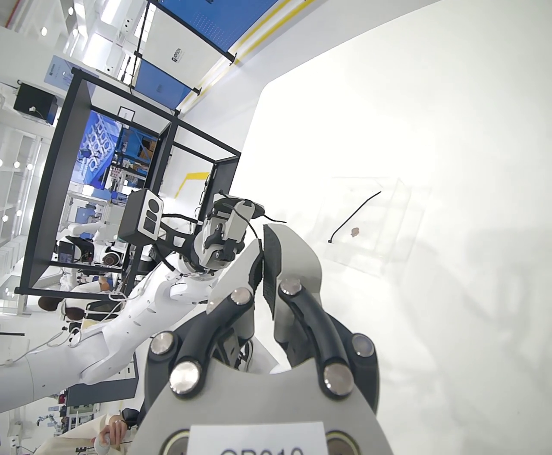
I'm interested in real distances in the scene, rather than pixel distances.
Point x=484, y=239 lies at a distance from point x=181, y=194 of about 3.398 m.
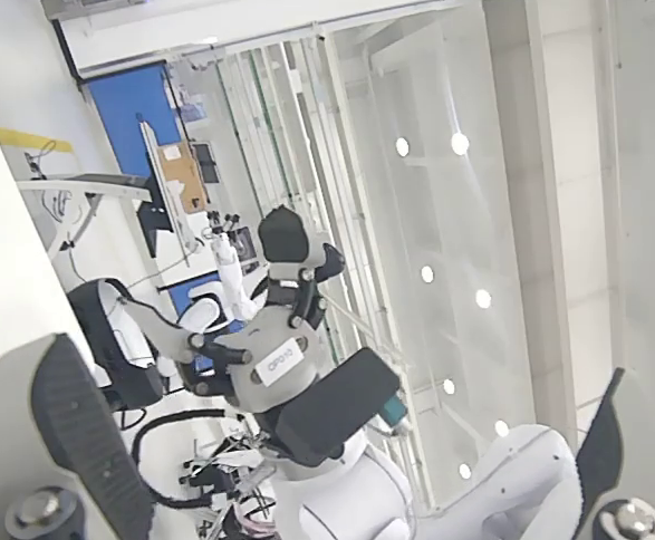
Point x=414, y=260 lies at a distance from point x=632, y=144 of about 2.572 m.
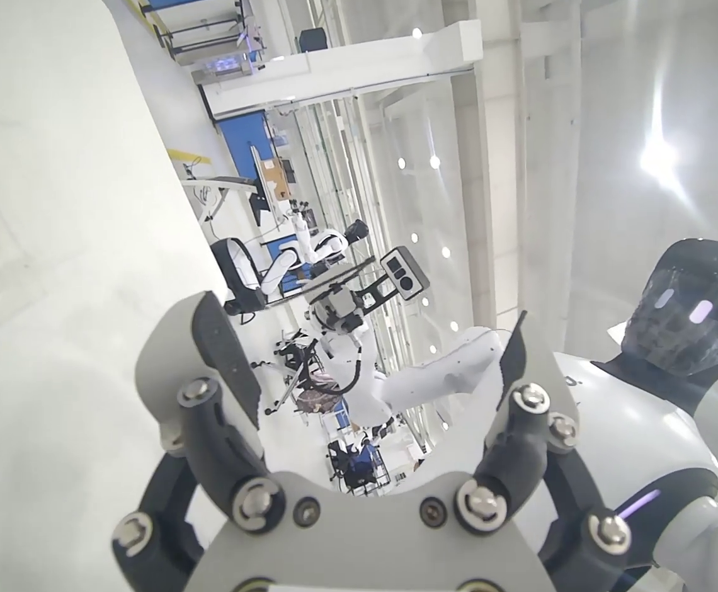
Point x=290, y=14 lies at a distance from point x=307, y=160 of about 2.048 m.
